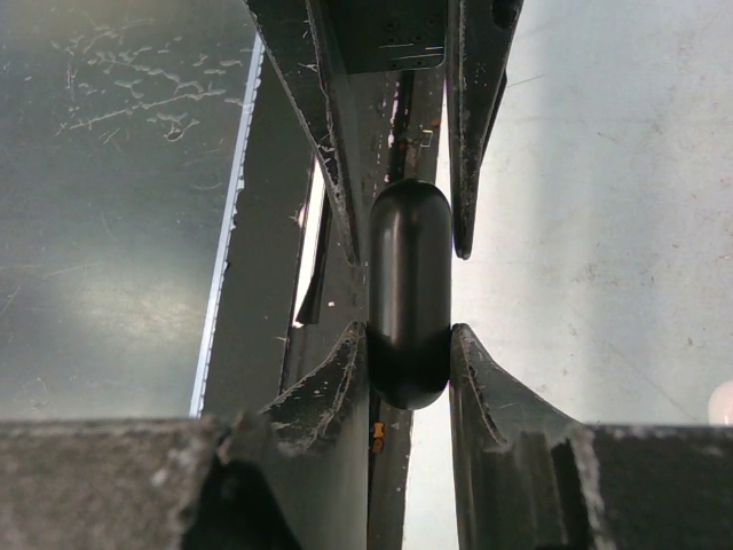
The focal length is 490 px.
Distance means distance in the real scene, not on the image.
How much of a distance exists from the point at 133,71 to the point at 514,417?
485 millimetres

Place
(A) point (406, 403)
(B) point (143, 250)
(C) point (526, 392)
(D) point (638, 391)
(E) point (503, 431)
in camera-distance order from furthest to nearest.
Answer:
(B) point (143, 250), (D) point (638, 391), (A) point (406, 403), (C) point (526, 392), (E) point (503, 431)

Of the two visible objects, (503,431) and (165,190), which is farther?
(165,190)

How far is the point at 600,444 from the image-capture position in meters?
0.03

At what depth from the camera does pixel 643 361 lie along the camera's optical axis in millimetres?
286

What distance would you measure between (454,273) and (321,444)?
0.28m

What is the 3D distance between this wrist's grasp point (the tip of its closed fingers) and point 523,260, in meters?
0.20

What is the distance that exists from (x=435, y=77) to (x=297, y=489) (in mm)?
368

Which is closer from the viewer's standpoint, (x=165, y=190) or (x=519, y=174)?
(x=519, y=174)

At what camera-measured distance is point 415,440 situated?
31.8 centimetres

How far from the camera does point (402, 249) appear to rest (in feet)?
0.45

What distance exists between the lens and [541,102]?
34.1 centimetres

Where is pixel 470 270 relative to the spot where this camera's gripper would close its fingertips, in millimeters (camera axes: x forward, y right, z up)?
(182, 57, 21)

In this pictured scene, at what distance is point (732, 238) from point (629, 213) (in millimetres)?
63

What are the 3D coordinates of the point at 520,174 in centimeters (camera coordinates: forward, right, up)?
(33.4, 10.7, 7.0)

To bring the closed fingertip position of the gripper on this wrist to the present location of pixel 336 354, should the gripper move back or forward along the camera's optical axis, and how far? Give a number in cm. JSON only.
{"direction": "back", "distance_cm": 3.1}

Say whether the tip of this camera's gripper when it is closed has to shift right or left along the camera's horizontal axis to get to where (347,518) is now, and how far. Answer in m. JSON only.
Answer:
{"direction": "left", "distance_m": 0.017}

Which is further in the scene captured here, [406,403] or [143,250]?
[143,250]

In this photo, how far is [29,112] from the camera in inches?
18.91

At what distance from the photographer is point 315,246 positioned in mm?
365

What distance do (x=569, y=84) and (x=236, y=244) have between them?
0.887 feet

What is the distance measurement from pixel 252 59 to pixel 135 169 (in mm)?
133

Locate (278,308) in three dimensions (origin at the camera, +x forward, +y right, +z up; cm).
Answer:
(36.2, -6.2, -2.4)

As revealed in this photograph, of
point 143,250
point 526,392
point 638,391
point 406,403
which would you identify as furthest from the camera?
point 143,250

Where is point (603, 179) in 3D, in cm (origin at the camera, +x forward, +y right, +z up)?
(31.6, 15.9, 6.4)

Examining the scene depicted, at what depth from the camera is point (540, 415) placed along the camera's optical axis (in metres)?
0.08

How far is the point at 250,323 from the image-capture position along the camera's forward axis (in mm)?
365
